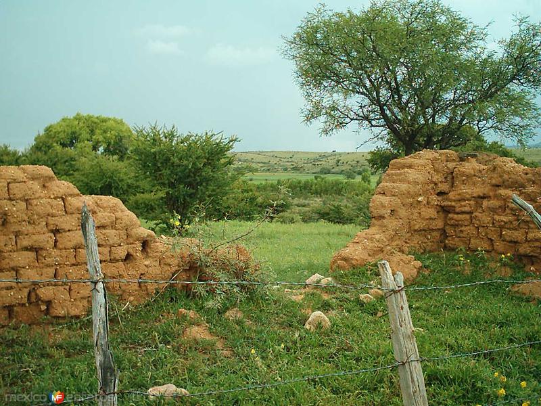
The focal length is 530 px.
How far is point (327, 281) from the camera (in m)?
8.50
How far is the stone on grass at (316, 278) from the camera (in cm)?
887.5
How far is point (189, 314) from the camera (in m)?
6.25
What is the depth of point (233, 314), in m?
6.46
